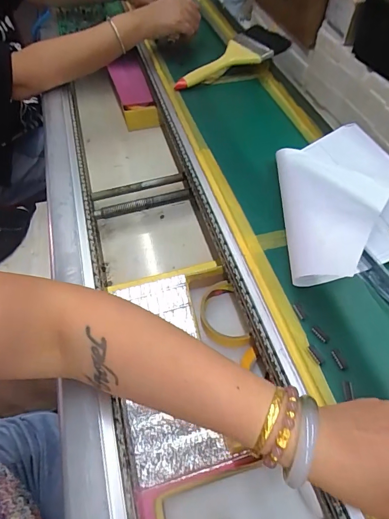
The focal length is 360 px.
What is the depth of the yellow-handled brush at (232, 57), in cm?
66.9
